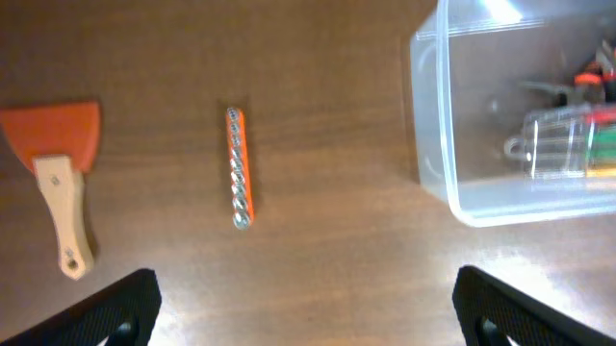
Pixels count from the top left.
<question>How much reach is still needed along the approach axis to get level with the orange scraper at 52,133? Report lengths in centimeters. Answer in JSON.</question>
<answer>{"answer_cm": 22.8}</answer>
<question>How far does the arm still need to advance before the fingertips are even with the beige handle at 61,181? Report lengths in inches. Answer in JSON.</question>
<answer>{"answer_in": 8.0}</answer>
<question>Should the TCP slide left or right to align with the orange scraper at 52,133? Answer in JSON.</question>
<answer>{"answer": "left"}</answer>
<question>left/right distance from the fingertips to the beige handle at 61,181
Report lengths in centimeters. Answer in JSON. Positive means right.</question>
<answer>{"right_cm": -24.9}</answer>
